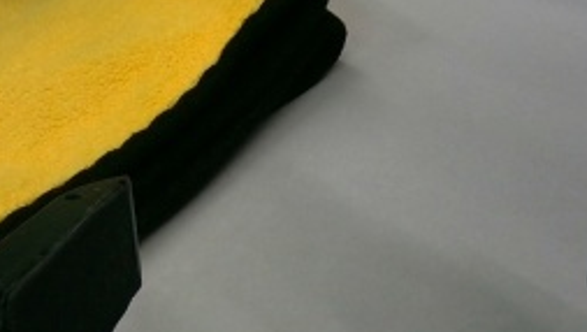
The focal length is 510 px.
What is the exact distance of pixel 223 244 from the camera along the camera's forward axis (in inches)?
5.96

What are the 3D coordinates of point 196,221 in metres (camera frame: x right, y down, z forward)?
(-0.030, 0.017, 0.158)

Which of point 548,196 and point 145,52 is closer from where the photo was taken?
point 548,196

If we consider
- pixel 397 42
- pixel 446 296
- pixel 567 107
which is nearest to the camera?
pixel 446 296

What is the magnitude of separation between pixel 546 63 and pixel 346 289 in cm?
9.7

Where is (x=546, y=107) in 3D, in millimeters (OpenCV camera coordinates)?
(77, -18, 150)

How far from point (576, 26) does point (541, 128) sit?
0.04 metres

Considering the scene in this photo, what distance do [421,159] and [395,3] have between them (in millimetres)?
71

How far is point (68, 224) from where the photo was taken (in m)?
0.07

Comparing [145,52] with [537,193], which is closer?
[537,193]

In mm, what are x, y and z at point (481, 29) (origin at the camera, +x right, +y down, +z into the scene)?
(66, -48, 173)

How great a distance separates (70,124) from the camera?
17.8 centimetres

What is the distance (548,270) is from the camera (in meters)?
0.12

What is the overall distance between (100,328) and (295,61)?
118 millimetres

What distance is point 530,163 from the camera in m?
0.14

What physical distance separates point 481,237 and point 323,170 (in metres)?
0.05

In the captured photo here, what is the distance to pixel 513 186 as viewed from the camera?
0.14 metres

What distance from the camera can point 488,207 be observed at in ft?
0.45

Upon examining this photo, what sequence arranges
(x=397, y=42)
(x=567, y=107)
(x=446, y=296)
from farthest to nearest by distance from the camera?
(x=397, y=42)
(x=567, y=107)
(x=446, y=296)

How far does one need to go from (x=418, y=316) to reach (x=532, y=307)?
28 mm

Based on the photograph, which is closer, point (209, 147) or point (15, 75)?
point (209, 147)

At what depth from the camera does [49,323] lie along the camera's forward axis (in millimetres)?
66

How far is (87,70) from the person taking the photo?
0.608ft
